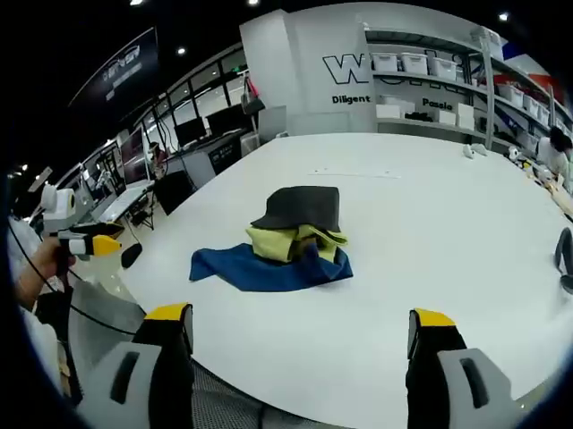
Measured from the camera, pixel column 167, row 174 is 2.238 m away.
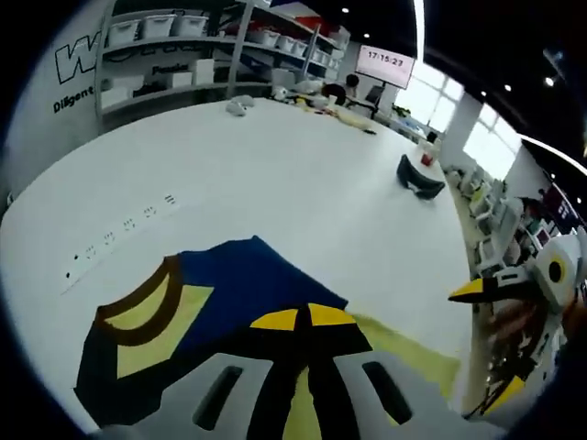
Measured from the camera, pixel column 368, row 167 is 0.564 m away.
